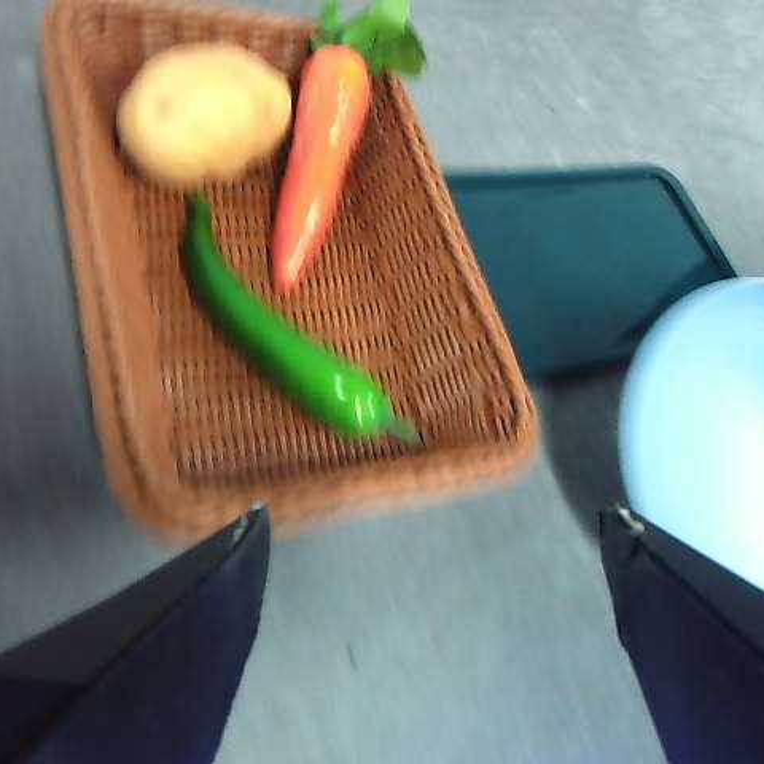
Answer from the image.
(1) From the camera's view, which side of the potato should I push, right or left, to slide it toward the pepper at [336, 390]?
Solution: Left.
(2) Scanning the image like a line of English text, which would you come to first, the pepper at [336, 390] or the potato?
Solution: The potato.
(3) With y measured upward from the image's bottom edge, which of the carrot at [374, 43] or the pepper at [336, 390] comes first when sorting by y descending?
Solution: The carrot.
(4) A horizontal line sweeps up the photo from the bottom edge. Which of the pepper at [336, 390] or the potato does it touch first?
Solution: The pepper.
